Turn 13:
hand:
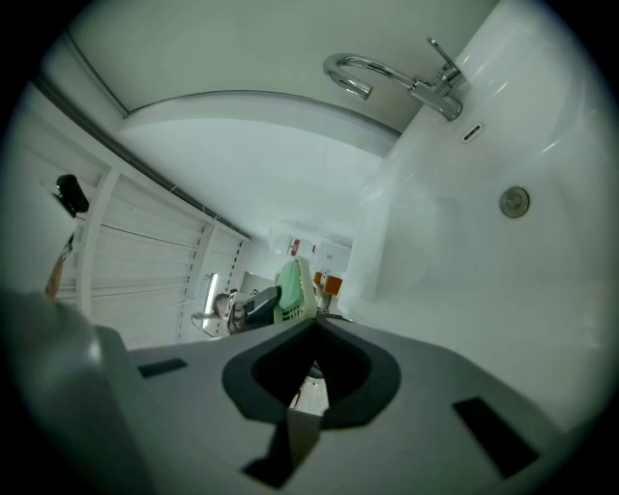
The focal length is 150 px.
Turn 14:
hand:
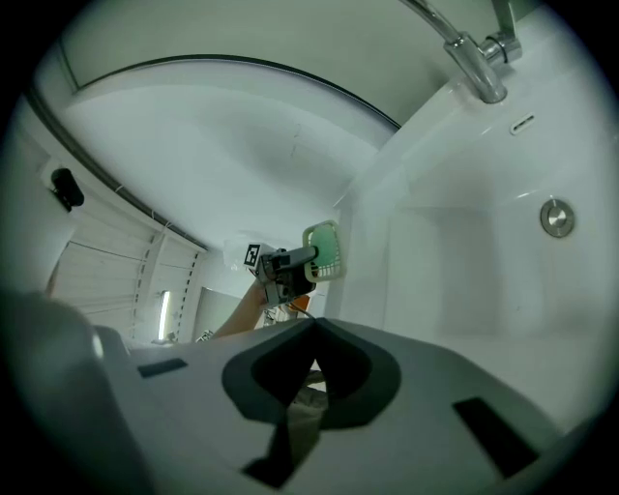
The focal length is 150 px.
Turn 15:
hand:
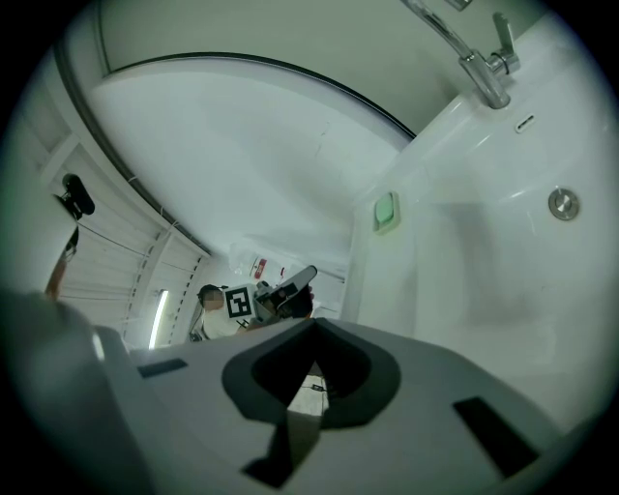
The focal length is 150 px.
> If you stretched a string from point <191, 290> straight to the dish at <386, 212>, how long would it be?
~5.469 m
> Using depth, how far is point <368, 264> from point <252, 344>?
approx 0.350 m
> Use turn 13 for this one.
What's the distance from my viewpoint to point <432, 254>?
Around 0.327 m.
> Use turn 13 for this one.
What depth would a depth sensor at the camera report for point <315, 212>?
Around 1.105 m.
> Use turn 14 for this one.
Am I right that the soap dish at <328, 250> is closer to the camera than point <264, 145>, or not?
yes
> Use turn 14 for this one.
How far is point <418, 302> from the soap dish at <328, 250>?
Around 0.201 m, point to point.
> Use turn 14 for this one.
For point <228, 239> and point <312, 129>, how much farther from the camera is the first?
1.199 m farther.
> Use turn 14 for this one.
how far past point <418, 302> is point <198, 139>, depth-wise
Around 0.120 m deeper.
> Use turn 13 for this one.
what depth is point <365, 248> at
That's 0.517 m.
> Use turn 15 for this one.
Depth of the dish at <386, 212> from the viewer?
Maybe 0.353 m.
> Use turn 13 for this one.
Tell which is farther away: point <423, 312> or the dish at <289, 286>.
Point <423, 312> is farther.
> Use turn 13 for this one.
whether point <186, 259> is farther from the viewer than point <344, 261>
yes
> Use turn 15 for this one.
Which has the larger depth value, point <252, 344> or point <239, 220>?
Point <239, 220>, it's more distant.
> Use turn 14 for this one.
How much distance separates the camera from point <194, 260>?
It's about 3.904 m away.
